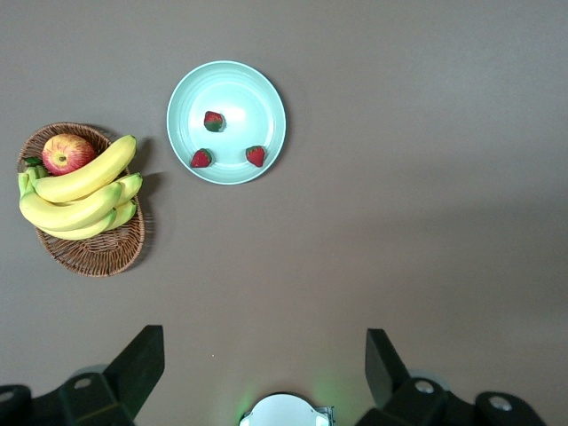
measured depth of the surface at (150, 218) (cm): 63.7
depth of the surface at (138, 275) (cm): 66.8
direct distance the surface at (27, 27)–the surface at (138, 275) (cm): 46.0
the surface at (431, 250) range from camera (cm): 62.6
